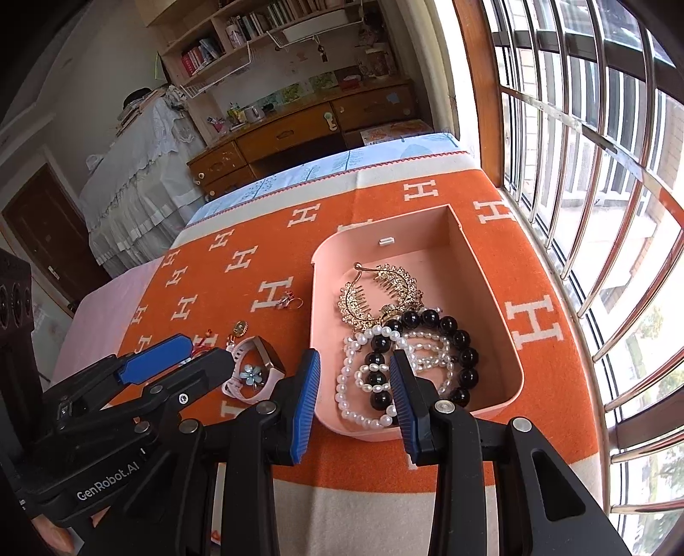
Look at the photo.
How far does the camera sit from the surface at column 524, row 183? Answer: approx. 789 mm
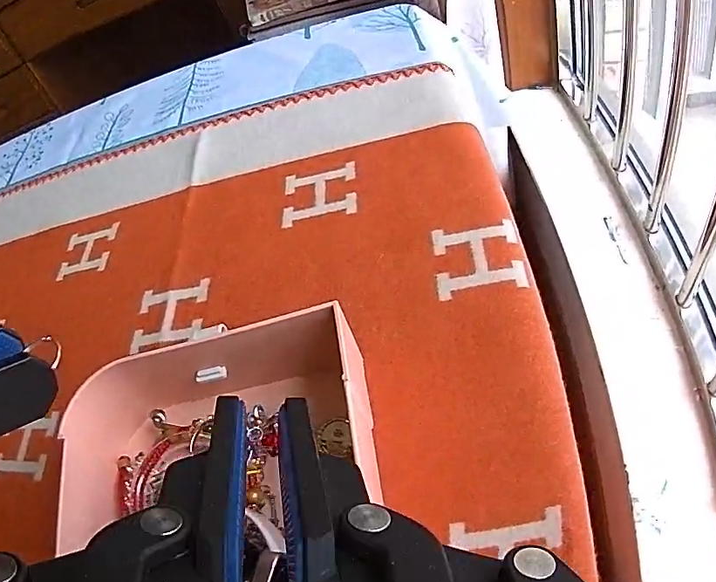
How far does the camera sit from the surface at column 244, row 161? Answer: approx. 395 mm
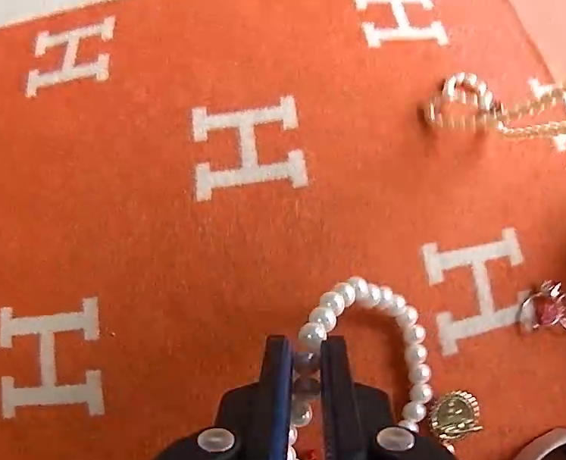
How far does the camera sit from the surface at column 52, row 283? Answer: approx. 164 mm
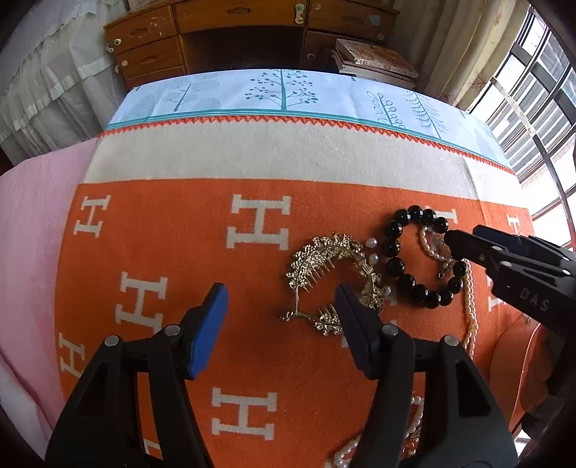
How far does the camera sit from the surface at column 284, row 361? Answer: approx. 122 mm
